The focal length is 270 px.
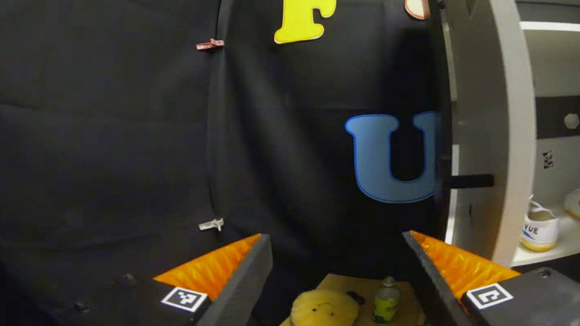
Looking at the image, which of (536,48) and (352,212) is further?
(352,212)

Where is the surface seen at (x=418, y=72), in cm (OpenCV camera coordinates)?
(38.9, -30.3, 68.0)

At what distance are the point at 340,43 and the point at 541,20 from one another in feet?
2.097

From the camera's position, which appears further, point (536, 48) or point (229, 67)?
point (229, 67)

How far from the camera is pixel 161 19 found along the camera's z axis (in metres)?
0.658

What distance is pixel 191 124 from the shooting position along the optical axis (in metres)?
0.824

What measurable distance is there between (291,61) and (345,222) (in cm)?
65.4

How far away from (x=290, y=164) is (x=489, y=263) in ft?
2.636

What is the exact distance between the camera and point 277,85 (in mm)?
862

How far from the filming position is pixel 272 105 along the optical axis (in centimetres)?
86.5

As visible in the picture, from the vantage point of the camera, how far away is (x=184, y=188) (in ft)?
2.608

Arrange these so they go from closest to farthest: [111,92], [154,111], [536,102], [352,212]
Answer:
1. [536,102]
2. [111,92]
3. [154,111]
4. [352,212]

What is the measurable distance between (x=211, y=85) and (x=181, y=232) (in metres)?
0.576

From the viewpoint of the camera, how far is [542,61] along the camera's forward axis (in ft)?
1.185

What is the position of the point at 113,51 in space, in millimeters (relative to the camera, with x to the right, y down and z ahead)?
(-508, -305, 543)

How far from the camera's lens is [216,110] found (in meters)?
0.876

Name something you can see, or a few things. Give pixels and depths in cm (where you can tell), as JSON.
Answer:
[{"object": "small green bottle", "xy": [387, 302], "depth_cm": 58.2}, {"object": "white shoe cabinet", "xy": [568, 39]}, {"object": "yellow plush toy", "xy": [325, 313]}]

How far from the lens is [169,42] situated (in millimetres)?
707
